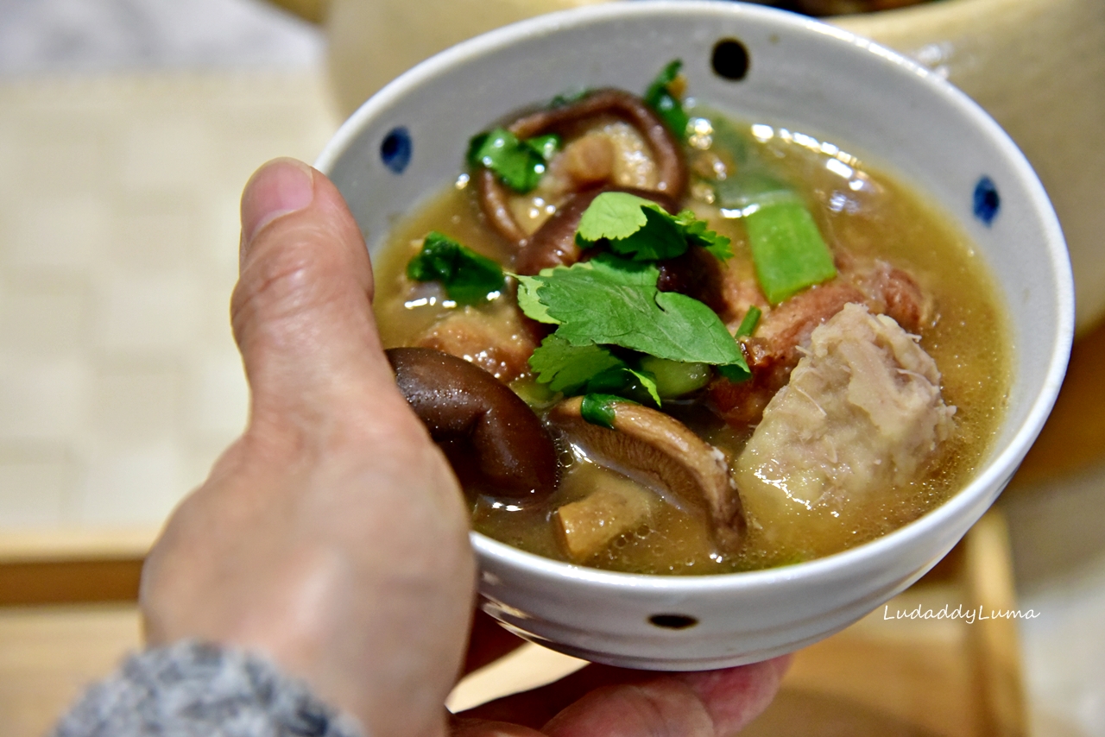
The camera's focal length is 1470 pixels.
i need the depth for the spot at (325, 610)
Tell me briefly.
Approximately 19.4cm.
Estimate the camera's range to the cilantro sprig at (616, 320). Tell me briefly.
Looks like 23.1cm.
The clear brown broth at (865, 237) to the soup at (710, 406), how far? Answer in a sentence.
It's about 5.0cm.
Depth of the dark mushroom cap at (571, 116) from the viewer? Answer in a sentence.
It's about 27.3cm away.
